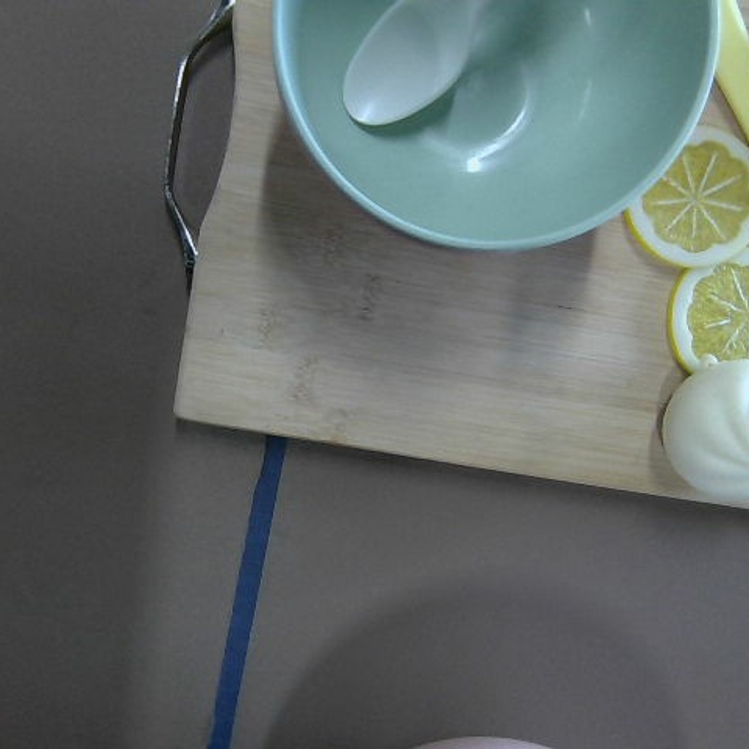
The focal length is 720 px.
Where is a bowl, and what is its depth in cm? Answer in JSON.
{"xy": [576, 102], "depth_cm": 26.0}
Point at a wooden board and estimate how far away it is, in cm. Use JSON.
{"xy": [344, 331], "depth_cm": 29.7}
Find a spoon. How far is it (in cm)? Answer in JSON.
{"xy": [414, 53], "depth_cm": 25.5}
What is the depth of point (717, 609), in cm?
33.2
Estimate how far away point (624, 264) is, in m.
0.304
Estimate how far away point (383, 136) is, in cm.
26.7
